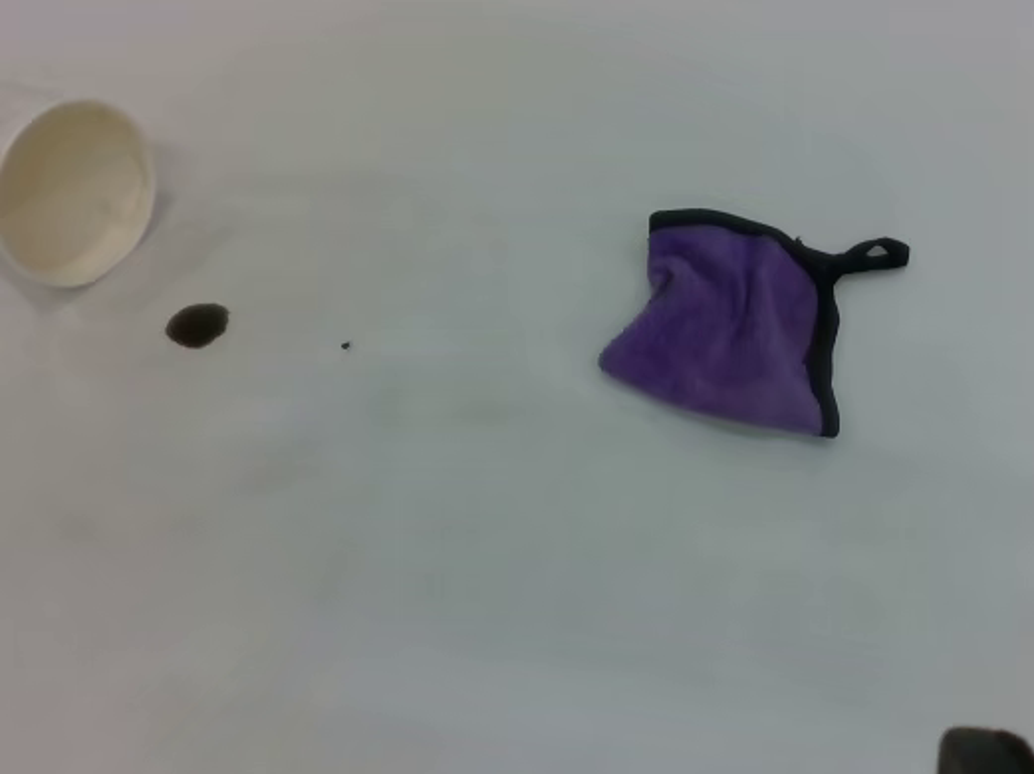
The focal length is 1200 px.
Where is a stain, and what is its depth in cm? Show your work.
Pixel: (195, 324)
Edges: (167, 326), (227, 326)
Apparent span = 227 − 167 = 60 px
Physical span ≈ 2.8 cm
Depth = focal length × physical span / apparent span = 1200 × 2.8 / 60 = 56.0 cm
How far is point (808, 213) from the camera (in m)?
0.619
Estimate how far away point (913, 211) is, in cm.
62.1
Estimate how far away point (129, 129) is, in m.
0.565
